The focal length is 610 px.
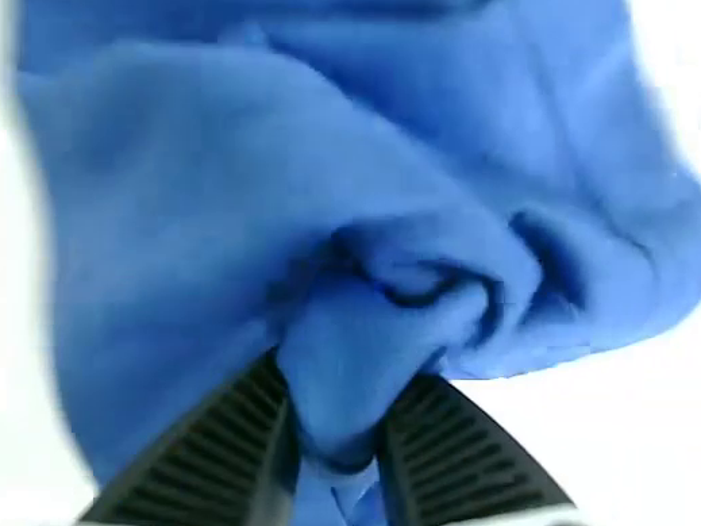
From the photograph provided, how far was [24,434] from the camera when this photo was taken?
0.242 metres

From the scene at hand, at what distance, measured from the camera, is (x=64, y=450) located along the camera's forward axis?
9.70 inches

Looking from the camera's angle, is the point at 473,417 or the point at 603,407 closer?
the point at 473,417

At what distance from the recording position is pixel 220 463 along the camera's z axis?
0.304ft

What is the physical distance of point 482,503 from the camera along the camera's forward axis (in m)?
0.083

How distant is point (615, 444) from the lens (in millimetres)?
224

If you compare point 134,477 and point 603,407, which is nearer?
point 134,477

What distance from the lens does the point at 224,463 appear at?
0.093m

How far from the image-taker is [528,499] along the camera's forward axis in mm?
84

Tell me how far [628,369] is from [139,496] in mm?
182

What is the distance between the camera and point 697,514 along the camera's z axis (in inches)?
8.98

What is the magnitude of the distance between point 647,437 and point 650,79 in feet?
0.418

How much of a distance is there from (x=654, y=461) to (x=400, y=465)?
174mm

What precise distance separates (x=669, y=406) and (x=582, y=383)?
0.032m

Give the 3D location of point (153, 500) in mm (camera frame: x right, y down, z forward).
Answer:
(-27, 33, 85)

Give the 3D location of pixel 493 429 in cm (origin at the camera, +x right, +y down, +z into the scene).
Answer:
(2.3, 2.7, 9.8)

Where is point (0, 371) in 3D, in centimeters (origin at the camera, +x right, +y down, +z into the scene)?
(-13.0, 4.0, 23.4)

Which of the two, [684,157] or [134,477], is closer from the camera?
[134,477]

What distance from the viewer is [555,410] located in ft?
0.731

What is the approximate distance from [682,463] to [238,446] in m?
0.195

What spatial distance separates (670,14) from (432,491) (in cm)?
16.5
